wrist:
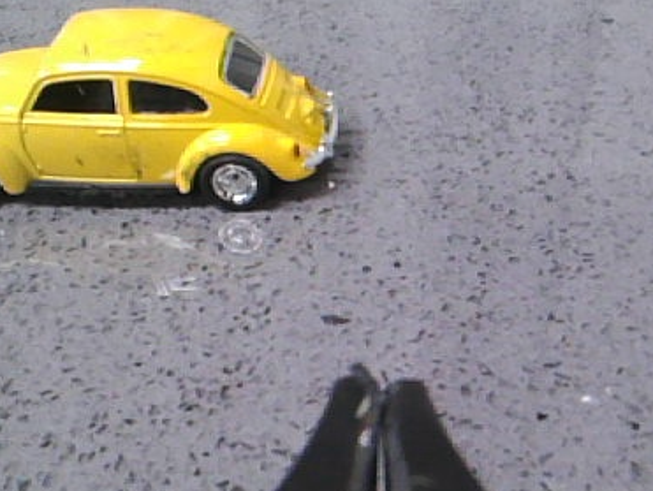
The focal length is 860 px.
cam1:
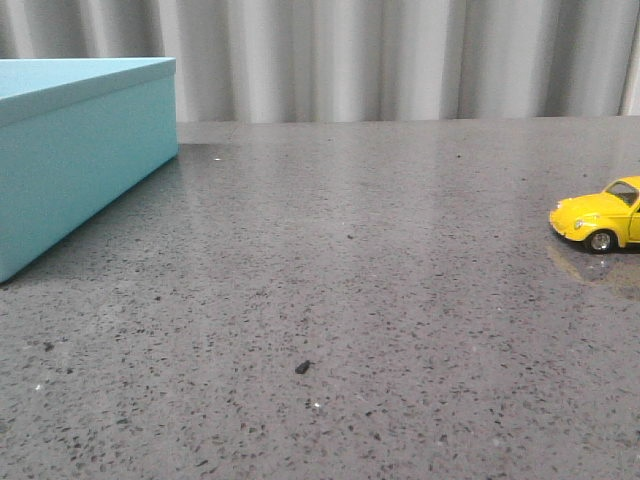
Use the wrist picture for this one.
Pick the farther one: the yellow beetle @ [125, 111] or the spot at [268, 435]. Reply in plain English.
The yellow beetle @ [125, 111] is the more distant one.

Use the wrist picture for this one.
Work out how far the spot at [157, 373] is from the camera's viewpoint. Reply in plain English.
Roughly 7.4 inches.

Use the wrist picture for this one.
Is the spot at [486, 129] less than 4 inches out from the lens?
no

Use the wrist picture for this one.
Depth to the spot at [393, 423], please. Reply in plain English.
Somewhere near 3.9 inches.

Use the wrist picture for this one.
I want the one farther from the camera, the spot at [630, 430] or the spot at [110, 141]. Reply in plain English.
It would be the spot at [110, 141].

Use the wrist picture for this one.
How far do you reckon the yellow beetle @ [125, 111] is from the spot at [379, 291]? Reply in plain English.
Approximately 3.1 inches.

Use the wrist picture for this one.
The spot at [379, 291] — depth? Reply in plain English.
8.0 inches, roughly.

